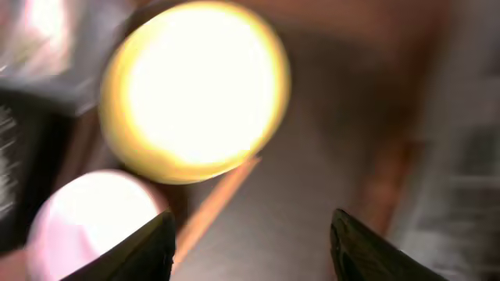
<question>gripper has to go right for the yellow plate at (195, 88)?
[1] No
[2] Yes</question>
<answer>1</answer>
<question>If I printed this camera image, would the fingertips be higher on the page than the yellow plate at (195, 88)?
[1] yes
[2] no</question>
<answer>2</answer>
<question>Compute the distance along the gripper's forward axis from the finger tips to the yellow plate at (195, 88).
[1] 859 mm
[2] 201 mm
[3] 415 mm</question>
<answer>2</answer>
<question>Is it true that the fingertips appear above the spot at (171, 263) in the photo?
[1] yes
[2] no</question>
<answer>1</answer>
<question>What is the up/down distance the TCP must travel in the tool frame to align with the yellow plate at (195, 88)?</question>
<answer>Up: 7 mm.</answer>
